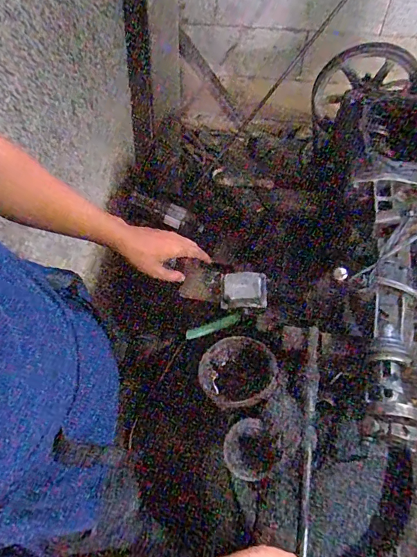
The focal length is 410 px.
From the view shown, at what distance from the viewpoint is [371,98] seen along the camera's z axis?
79.1 cm

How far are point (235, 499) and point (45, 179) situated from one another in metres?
0.53

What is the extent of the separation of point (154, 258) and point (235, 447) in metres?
0.32

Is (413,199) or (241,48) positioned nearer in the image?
(413,199)

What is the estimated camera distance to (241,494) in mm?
626

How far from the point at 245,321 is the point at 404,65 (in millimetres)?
610

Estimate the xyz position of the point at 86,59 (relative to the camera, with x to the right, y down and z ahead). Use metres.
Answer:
(-0.356, -0.635, 1.187)

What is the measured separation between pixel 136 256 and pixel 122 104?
41.06 inches

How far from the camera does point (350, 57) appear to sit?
0.85 m

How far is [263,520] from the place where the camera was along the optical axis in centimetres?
60.8

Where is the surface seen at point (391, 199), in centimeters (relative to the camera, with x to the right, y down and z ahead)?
(30.5, -13.1, 67.9)

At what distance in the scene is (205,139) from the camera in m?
1.68

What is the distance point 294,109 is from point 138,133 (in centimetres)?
58.1

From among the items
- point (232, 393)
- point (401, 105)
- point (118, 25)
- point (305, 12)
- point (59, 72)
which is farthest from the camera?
point (305, 12)

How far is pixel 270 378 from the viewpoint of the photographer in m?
0.66

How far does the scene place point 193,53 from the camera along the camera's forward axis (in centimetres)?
160.1

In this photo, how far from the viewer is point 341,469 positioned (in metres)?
0.67

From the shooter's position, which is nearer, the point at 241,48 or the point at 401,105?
the point at 401,105

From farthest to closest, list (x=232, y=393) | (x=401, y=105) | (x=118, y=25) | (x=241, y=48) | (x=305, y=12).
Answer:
(x=241, y=48), (x=305, y=12), (x=118, y=25), (x=401, y=105), (x=232, y=393)

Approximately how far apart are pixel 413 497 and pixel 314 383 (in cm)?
23.2

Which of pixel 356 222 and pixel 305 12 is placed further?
pixel 305 12

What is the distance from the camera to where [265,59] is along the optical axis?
157.6 cm

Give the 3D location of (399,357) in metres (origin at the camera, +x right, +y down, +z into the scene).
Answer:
(0.269, 0.111, 0.575)
